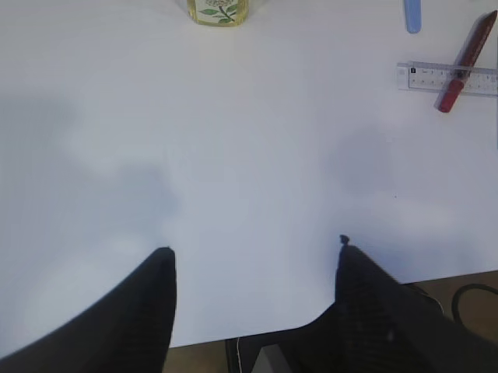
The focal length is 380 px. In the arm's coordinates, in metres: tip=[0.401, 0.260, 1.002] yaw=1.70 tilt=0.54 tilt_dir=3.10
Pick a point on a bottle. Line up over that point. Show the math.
Bottle: at (223, 13)
Going straight down, the gripper lands at: (226, 250)
Offset right in the image ≈ -0.008 m
Offset up in the image ≈ 0.225 m
Image right, in the arm's axes = (cos(yaw), sin(yaw)) = (cos(1.70), sin(1.70)) = (-0.129, 0.992)
Image up, in the arm's axes = (-sin(yaw), cos(yaw)) = (-0.992, -0.129)
Move = offset right × image right + offset up × image up = -0.008 × (-0.129, 0.992) + 0.225 × (-0.992, -0.129) = (-0.222, -0.037) m
New position = tip + move = (0.401, 0.260) + (-0.222, -0.037) = (0.179, 0.223) m
Distance to move = √((-0.222)² + (-0.037)²) = 0.225 m
Already lined up (within 0.02 m)? 0.225 ≥ 0.02, so no
